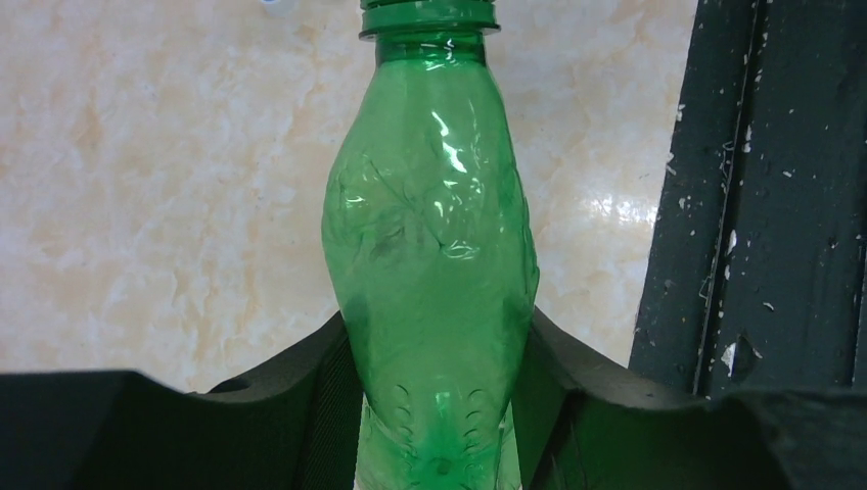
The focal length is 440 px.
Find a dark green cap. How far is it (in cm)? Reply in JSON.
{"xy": [383, 22], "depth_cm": 9.1}
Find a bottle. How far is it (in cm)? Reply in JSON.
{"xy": [428, 239], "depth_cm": 9.2}
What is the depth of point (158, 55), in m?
0.375
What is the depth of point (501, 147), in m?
0.097
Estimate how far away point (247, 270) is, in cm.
31.0
